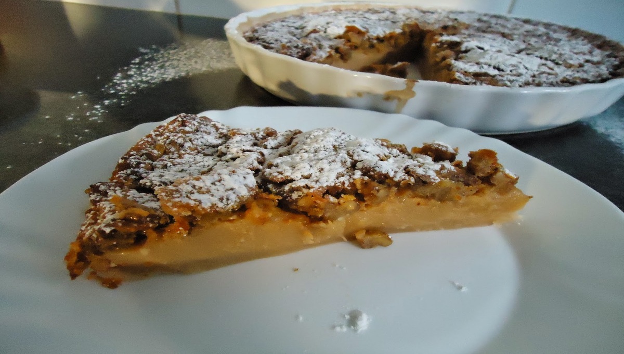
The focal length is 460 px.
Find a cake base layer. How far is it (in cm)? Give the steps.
Pixel: (297, 234)
Edges: (91, 265), (528, 200)
Size in the image = sqrt((528 - 91)^2 + (265 - 200)^2) = 442 px
Physical size: about 12.8 cm
Distance = focal length * physical size / size in the image = 460 * 12.8 / 442 = 13.3 cm
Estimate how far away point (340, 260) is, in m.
0.134
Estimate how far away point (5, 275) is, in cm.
10.8
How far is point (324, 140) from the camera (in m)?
0.146
